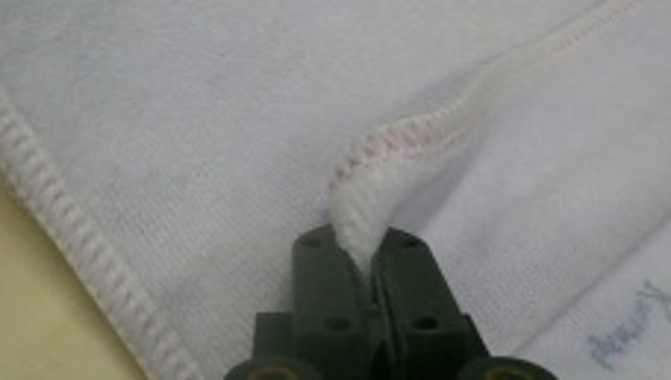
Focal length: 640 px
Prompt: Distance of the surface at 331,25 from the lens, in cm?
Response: About 17.1 cm.

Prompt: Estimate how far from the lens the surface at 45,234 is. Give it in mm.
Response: 100 mm, roughly.

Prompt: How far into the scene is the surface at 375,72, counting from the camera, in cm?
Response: 16.7 cm.

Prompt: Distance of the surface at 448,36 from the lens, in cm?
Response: About 18.4 cm.

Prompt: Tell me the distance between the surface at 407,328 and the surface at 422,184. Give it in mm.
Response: Close to 59 mm.

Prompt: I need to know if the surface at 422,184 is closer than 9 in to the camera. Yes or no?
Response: Yes.

